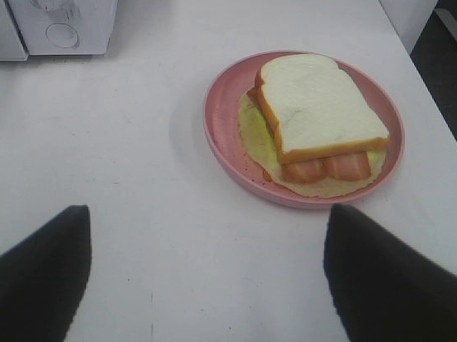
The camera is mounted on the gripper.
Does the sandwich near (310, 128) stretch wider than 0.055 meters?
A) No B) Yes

B

